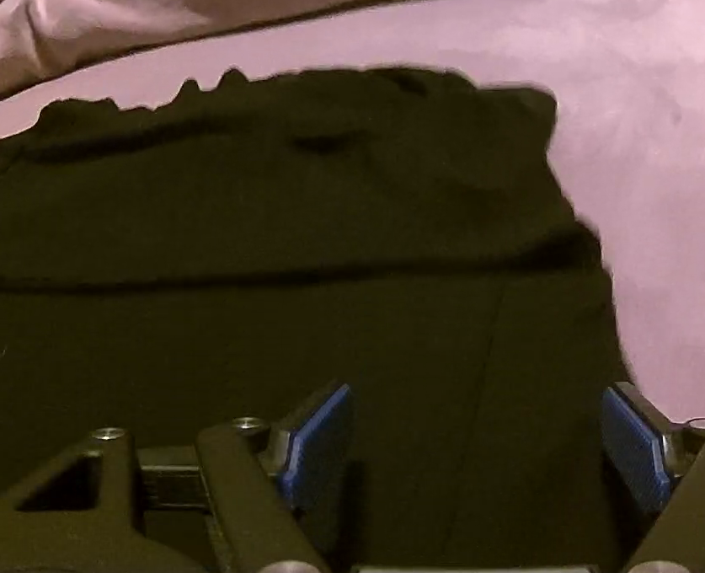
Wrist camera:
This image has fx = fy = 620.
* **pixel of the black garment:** [231, 258]
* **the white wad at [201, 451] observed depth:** Not found.
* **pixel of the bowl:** Not in the image.
